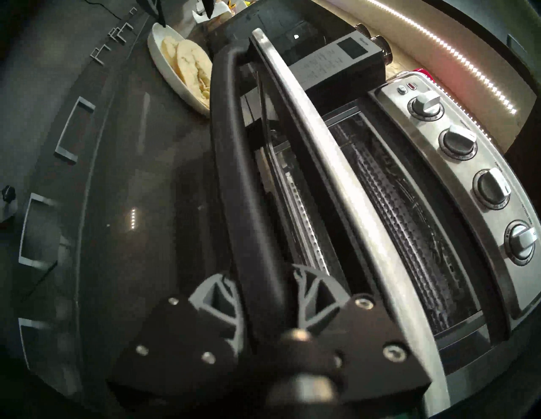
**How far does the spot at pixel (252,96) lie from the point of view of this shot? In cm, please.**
38.1

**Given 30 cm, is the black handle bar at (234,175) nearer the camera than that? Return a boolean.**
True

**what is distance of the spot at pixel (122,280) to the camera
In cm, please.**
10.8

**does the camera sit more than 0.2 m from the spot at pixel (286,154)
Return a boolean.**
True

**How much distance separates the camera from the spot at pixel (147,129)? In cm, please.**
18.4

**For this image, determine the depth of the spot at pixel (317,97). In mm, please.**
333

